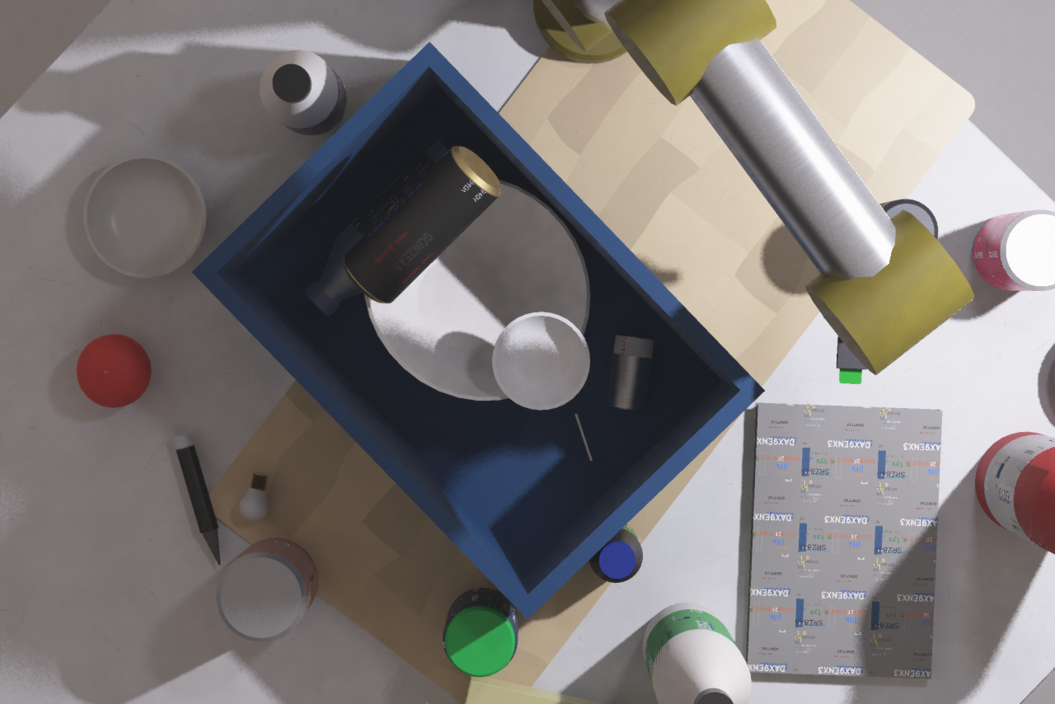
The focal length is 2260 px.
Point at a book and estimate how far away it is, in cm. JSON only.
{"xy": [843, 540], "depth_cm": 193.7}
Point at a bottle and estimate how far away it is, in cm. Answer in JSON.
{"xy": [618, 557], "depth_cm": 184.8}
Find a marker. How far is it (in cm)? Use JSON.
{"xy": [198, 491], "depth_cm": 193.6}
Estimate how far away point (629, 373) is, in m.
1.911
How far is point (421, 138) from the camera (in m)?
1.938
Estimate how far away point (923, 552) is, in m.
1.937
